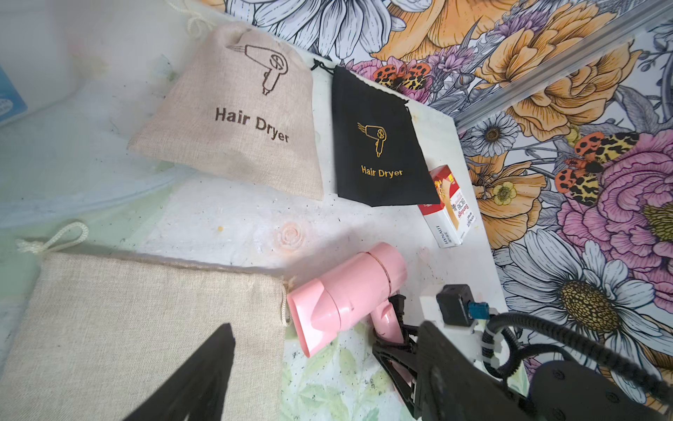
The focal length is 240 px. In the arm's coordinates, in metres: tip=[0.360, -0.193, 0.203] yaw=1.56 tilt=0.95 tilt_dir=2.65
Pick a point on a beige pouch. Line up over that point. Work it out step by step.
Beige pouch: pixel (230, 125)
Where the gripper would land: (230, 310)
Offset right in the image ≈ -0.034 m
Offset up in the image ≈ 0.165 m
Image right, in the arm's axes = (cos(yaw), sin(yaw)) = (cos(1.56), sin(1.56)) = (0.011, 1.000)
Image up, in the arm's axes = (-sin(yaw), cos(yaw)) = (-1.000, 0.011)
Move = offset right × image right + offset up × image up = -0.034 × (0.011, 1.000) + 0.165 × (-1.000, 0.011) = (-0.165, -0.032) m
Goal = tip + move = (0.360, -0.193) + (-0.165, -0.032) = (0.195, -0.225) m
Distance to move = √((-0.165)² + (-0.032)²) = 0.168 m
Lined up before moving (within 0.02 m)? 0.168 ≥ 0.02, so no
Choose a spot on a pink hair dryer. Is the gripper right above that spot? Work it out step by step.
Pink hair dryer: pixel (330, 303)
Where the gripper would land: (230, 310)
Offset right in the image ≈ 0.089 m
Offset up in the image ≈ 0.006 m
Image right, in the arm's axes = (cos(yaw), sin(yaw)) = (cos(1.56), sin(1.56)) = (0.011, 1.000)
Image up, in the arm's axes = (-sin(yaw), cos(yaw)) = (-1.000, 0.011)
Move = offset right × image right + offset up × image up = 0.089 × (0.011, 1.000) + 0.006 × (-1.000, 0.011) = (-0.005, 0.089) m
Goal = tip + move = (0.360, -0.193) + (-0.005, 0.089) = (0.355, -0.104) m
Distance to move = √((-0.005)² + 0.089²) = 0.089 m
Lined up (within 0.02 m)? 0.089 ≥ 0.02, so no
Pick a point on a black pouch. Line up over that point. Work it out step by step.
Black pouch: pixel (382, 168)
Where the gripper would land: (230, 310)
Offset right in the image ≈ 0.247 m
Offset up in the image ≈ 0.224 m
Image right, in the arm's axes = (cos(yaw), sin(yaw)) = (cos(1.56), sin(1.56)) = (0.011, 1.000)
Image up, in the arm's axes = (-sin(yaw), cos(yaw)) = (-1.000, 0.011)
Move = offset right × image right + offset up × image up = 0.247 × (0.011, 1.000) + 0.224 × (-1.000, 0.011) = (-0.221, 0.249) m
Goal = tip + move = (0.360, -0.193) + (-0.221, 0.249) = (0.139, 0.056) m
Distance to move = √((-0.221)² + 0.249²) = 0.333 m
Lined up before moving (within 0.02 m)? 0.333 ≥ 0.02, so no
